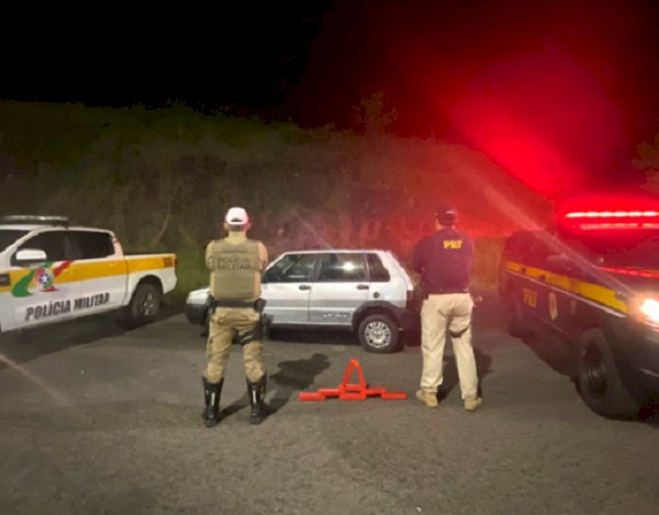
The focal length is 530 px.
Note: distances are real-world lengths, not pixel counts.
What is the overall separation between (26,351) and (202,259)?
26.5 feet

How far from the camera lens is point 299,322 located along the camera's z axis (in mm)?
8289

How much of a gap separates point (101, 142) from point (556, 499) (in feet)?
56.1

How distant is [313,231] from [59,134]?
869 centimetres

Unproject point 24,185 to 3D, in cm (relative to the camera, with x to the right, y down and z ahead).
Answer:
(-945, -225, 1639)

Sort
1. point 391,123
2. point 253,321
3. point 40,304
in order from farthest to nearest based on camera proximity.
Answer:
1. point 391,123
2. point 40,304
3. point 253,321

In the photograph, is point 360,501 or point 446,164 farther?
point 446,164

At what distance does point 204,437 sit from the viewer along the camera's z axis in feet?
15.2

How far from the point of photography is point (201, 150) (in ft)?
57.2

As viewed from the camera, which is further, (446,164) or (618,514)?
(446,164)

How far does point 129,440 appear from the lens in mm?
4562

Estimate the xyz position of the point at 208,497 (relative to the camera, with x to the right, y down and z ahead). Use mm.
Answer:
(-818, 1620, 3561)

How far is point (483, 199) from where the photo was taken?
64.4 feet

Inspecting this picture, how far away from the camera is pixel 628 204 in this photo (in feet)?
21.2

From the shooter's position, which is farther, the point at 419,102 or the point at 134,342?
the point at 419,102

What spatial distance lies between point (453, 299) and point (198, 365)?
12.2 feet

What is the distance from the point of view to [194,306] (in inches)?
339

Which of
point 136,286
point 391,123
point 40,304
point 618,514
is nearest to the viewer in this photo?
point 618,514

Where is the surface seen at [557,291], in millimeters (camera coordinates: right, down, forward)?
(2833, 423, 6570)

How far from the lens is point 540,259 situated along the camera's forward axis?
7410 millimetres

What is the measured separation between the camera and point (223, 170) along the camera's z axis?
17.4 m

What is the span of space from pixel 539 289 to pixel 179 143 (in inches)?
528

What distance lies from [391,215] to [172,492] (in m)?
15.5
